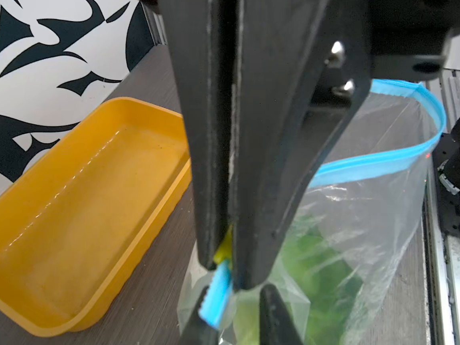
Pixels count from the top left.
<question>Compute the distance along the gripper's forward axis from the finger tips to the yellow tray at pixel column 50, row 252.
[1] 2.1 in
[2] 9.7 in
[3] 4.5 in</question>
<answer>2</answer>
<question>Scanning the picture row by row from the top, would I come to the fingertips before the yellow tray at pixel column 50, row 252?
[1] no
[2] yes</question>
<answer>1</answer>
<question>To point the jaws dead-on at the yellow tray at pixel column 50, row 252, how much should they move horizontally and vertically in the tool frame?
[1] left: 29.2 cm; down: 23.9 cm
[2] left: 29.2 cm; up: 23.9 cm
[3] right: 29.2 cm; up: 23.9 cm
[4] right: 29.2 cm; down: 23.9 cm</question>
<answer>1</answer>
